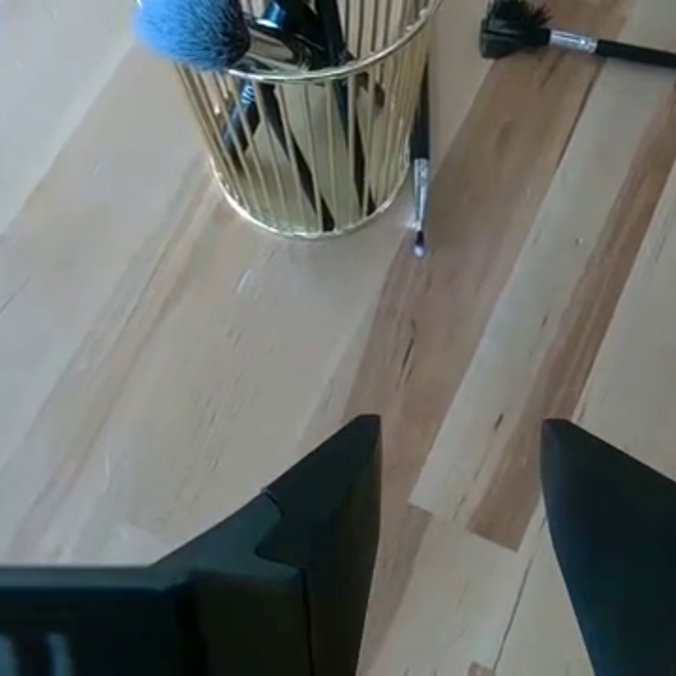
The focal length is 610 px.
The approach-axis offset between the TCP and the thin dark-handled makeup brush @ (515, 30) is 18.8 cm.
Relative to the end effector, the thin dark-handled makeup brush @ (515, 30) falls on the right.
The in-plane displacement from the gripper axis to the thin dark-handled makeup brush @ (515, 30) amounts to 3.0 cm to the right and 9.3 cm up.
